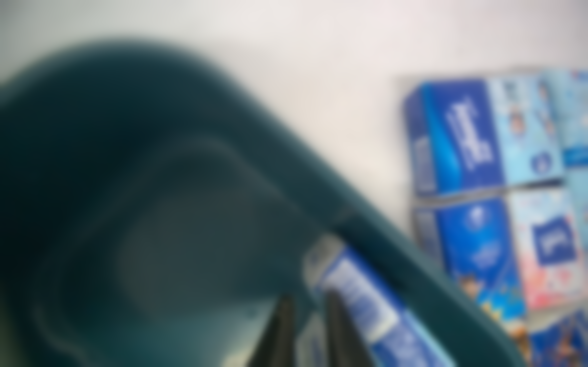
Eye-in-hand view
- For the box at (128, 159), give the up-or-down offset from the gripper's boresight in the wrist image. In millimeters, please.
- Estimate: 47 mm up.
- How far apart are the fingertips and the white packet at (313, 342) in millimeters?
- The fingertips are 27 mm from the white packet at (313, 342).
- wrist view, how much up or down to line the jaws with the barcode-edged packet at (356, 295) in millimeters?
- You need 7 mm up.
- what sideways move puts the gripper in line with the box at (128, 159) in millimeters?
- Close to 100 mm to the left.
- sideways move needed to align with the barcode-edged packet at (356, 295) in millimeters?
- Approximately 23 mm to the right.
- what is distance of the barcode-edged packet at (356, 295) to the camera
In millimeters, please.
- 90 mm or so.
